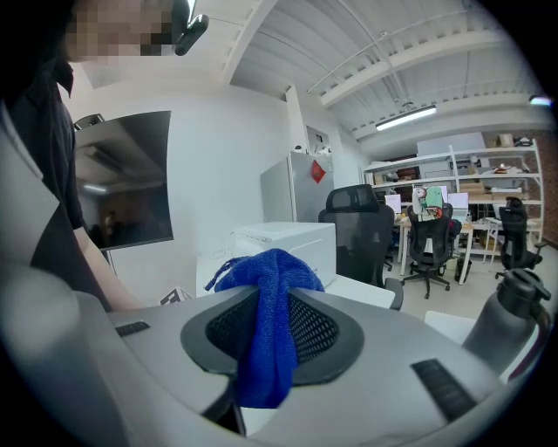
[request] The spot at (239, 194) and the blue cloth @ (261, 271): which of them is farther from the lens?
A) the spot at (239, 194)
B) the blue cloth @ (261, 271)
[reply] A)
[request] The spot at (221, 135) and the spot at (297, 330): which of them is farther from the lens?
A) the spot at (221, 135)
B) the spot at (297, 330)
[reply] A)
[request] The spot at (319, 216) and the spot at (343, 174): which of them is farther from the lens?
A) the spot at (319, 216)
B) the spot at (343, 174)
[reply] B)
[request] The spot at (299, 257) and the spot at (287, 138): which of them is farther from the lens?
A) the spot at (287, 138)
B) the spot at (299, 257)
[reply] A)
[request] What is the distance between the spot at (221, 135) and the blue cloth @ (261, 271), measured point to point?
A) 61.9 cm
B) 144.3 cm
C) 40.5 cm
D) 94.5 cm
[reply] B)
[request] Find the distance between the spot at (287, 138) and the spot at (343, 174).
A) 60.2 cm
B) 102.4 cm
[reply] B)
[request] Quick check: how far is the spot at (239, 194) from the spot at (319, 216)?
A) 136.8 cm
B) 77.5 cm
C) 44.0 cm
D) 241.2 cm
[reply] B)
